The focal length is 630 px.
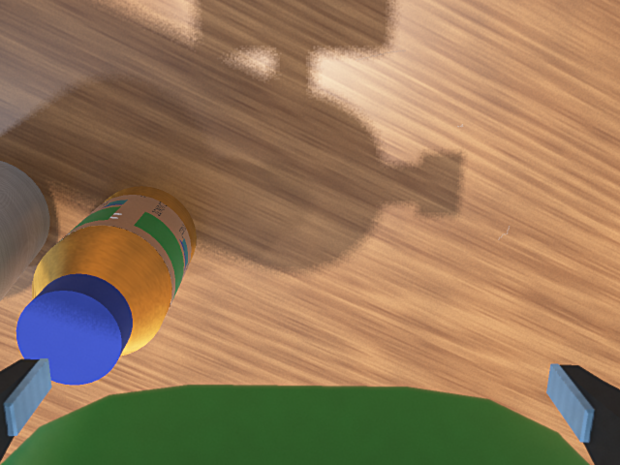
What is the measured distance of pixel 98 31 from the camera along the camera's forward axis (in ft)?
0.807

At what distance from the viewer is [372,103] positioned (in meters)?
0.257

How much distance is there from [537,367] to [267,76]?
0.179m

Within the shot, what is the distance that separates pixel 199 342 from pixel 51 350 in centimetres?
11.0

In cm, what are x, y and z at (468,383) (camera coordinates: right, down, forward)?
(7.4, 7.0, 29.7)

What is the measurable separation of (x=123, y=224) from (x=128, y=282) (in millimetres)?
28

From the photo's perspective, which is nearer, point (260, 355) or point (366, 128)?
point (366, 128)

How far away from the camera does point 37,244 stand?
25.4 centimetres

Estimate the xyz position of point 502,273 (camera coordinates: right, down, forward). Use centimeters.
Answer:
(8.5, 1.8, 28.0)

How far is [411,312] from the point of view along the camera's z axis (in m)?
0.285

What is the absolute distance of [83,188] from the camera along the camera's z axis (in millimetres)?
265

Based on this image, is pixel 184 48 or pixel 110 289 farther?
pixel 184 48

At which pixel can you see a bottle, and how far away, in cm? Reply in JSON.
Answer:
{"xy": [108, 285], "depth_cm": 18.8}

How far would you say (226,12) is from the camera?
0.245 meters

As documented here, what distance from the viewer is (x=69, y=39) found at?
247 millimetres

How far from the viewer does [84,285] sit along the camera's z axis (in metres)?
0.181

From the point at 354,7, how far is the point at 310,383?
16.6 cm

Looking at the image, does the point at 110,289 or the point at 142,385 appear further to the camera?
the point at 142,385
